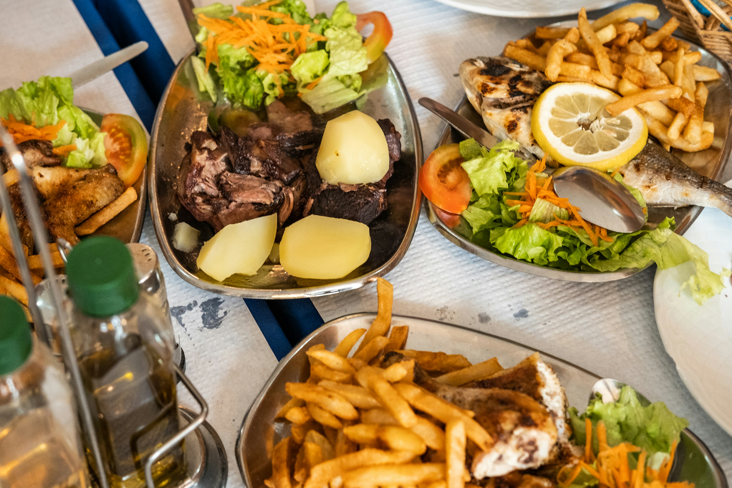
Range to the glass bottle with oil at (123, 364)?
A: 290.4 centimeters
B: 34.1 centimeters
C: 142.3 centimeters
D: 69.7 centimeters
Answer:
B
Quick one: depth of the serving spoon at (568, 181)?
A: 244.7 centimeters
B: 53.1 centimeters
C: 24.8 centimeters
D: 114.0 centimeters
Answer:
B
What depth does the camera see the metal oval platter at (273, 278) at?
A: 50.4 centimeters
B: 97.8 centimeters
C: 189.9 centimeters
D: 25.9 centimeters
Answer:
A
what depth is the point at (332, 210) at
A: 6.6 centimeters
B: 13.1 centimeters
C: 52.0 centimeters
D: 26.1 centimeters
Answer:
C
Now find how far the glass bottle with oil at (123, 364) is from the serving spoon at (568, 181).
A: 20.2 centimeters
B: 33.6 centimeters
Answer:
B
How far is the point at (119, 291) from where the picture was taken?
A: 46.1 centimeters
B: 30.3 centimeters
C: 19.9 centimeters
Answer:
B
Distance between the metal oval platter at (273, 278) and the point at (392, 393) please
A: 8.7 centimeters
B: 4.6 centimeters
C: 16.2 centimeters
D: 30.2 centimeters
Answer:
C
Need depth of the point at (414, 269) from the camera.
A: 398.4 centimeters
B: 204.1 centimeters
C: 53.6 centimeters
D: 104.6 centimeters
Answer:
C
